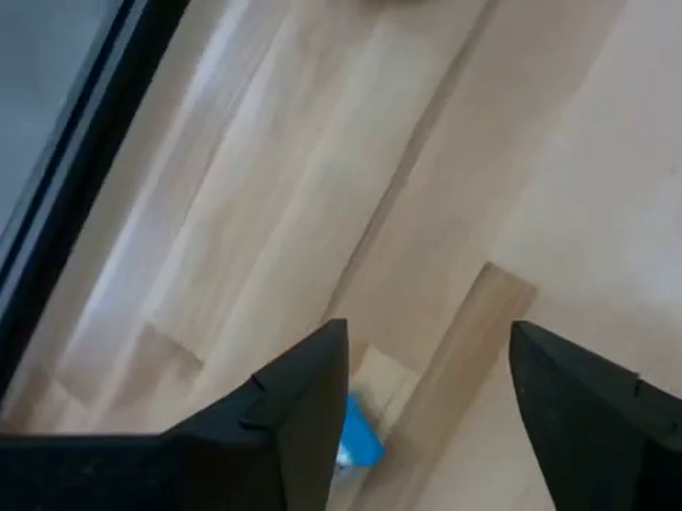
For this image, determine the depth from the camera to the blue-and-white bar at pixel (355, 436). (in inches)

7.0

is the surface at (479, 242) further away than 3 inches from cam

yep

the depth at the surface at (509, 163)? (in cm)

17.2

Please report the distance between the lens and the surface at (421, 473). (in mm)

177

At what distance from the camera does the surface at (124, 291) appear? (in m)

0.233

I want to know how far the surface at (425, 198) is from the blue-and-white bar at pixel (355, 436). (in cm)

9.7

